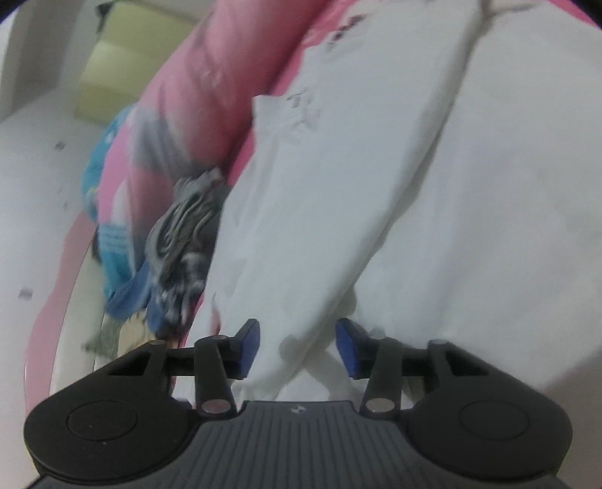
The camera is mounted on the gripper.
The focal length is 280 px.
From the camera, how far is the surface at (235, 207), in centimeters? Roughly 40.0 centimeters.
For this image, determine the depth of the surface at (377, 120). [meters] About 0.178 meters.
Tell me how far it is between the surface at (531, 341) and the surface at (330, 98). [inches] Straight line: 11.9 inches.
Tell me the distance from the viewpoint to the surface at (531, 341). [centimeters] 7.0 centimeters, roughly.
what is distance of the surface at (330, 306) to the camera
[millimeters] That's 166 millimeters.
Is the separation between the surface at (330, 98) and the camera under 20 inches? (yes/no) Yes.
